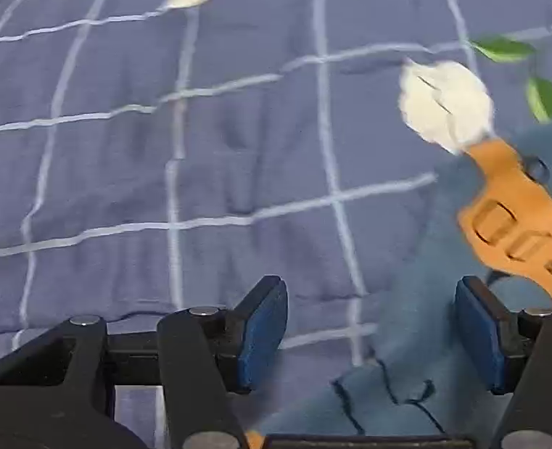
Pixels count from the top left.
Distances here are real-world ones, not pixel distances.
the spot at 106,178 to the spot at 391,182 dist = 0.118 m
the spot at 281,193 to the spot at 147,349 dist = 0.116 m
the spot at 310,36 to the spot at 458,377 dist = 0.170 m
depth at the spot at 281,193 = 0.209 m
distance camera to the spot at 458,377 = 0.142 m
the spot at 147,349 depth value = 0.102 m
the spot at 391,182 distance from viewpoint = 0.203 m
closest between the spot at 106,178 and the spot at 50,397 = the spot at 50,397
